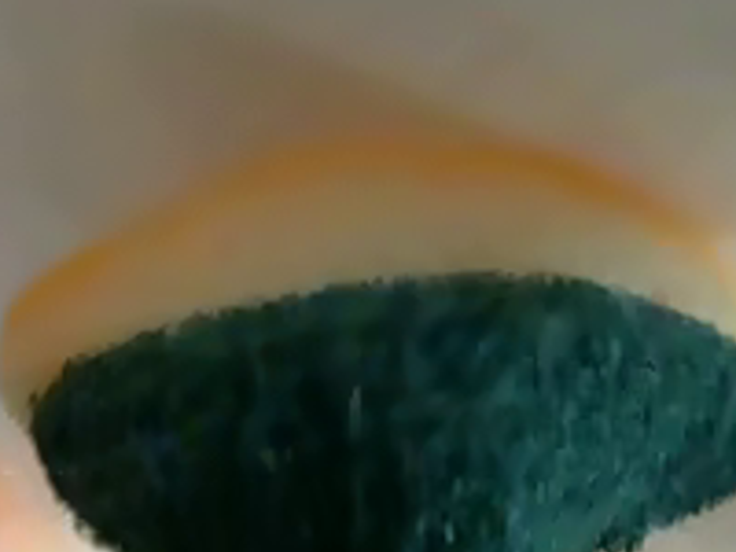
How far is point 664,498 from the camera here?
85 mm

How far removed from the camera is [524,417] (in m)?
0.076

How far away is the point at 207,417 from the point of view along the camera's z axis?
3.07 inches

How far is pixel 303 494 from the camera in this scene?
75 mm

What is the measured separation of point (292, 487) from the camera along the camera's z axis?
76 millimetres

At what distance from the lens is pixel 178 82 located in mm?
109

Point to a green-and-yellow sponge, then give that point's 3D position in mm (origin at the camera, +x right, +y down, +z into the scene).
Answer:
[417,450], at (3, 11, 74)

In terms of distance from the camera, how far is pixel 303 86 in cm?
10.8
